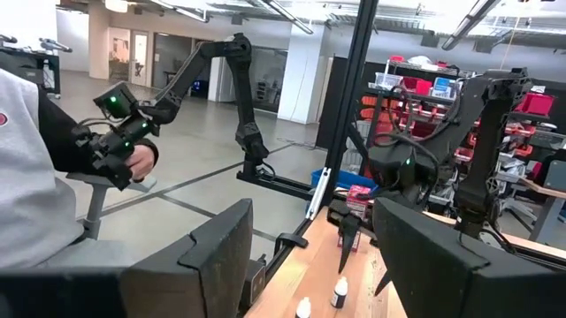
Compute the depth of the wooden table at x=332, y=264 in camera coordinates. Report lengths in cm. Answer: The depth is 53.8 centimeters.
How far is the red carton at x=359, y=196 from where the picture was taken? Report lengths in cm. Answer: 57.1 centimeters, roughly.
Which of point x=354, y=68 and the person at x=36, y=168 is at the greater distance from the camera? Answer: Point x=354, y=68.
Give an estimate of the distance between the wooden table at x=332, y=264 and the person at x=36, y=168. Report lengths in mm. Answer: Roughly 597 millimeters.
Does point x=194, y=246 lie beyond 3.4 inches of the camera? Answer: no
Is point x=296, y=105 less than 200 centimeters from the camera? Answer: no
